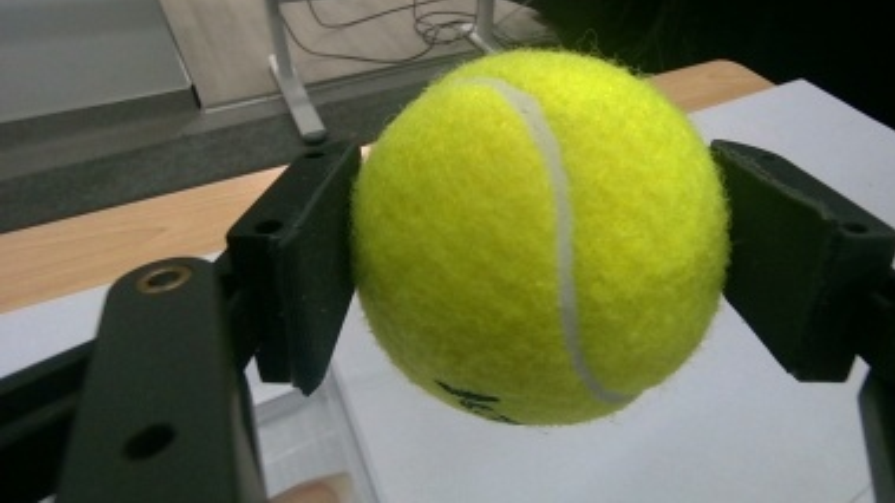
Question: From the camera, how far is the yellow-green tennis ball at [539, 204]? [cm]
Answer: 7.5 centimetres.

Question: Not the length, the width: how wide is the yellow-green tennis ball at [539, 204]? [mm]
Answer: 66 millimetres.

